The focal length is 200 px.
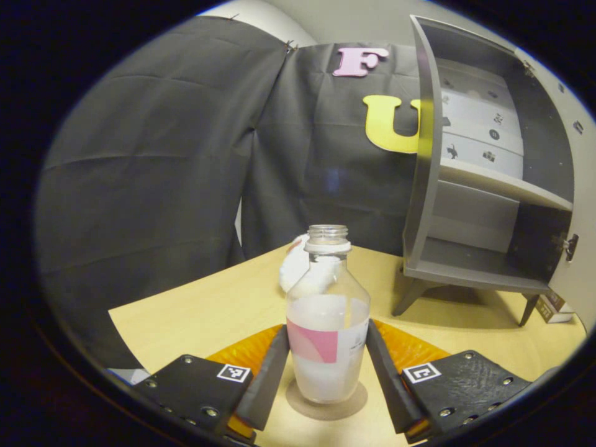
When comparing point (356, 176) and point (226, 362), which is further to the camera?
point (356, 176)

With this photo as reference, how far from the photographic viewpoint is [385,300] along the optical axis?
41.6 centimetres

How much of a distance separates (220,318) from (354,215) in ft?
2.34

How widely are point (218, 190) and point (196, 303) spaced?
743mm

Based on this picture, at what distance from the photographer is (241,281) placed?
18.89 inches

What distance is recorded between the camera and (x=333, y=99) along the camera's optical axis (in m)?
0.82

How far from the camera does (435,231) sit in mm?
493

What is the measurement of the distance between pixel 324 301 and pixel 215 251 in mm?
1022

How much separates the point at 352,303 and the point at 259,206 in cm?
102.3

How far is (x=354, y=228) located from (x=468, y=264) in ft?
1.92

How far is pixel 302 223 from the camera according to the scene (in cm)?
98.9

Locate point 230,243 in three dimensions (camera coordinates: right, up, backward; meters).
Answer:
(-0.396, -0.131, -1.110)

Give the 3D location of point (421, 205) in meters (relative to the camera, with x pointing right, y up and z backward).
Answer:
(0.210, 0.037, -0.291)

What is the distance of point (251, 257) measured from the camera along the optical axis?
1194mm

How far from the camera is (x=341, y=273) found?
5.07 inches

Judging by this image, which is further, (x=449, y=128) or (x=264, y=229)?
(x=264, y=229)

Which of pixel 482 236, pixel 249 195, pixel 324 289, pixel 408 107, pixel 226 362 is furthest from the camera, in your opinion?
pixel 249 195

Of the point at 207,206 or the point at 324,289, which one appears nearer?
the point at 324,289

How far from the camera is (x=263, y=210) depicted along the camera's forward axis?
3.564 ft

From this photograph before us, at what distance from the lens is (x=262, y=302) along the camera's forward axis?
1.322 feet

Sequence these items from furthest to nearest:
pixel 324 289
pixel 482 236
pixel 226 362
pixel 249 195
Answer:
pixel 249 195 > pixel 482 236 > pixel 324 289 > pixel 226 362

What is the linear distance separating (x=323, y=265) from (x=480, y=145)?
0.70 metres

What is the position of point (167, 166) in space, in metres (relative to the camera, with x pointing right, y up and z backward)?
(-0.576, 0.274, -0.696)
